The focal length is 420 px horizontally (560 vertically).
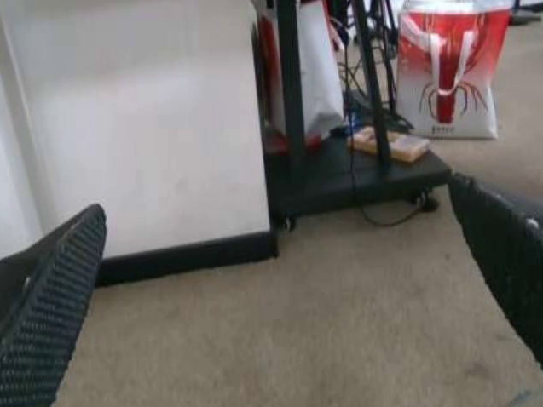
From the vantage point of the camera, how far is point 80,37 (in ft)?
2.443

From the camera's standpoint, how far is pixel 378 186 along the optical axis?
971 millimetres

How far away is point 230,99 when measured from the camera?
818 millimetres

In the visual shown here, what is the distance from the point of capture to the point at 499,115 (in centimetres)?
146.4

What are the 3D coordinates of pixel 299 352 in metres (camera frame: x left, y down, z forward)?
(-0.046, 0.185, 0.703)

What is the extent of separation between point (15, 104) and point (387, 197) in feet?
2.616

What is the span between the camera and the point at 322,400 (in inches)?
24.58

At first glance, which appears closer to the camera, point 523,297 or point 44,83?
point 523,297

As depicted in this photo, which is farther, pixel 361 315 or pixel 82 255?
pixel 361 315

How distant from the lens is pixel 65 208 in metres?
0.843

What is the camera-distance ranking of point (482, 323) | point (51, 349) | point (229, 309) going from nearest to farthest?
point (51, 349) → point (482, 323) → point (229, 309)

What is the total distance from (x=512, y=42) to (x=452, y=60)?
1422 mm

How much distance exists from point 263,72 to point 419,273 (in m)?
0.556

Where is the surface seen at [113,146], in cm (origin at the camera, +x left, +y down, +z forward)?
(31.8, -8.6, 81.7)

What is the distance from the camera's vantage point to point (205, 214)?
2.919ft

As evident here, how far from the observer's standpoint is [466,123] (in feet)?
4.282

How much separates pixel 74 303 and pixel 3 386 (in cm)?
2.6

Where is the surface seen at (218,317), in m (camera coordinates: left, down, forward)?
(0.100, 0.163, 0.794)

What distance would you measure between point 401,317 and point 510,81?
54.96 inches

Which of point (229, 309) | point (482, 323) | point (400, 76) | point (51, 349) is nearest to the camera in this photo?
point (51, 349)

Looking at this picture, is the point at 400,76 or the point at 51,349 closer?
the point at 51,349

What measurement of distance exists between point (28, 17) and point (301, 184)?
0.637 metres

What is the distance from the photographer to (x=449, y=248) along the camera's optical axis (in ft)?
2.920
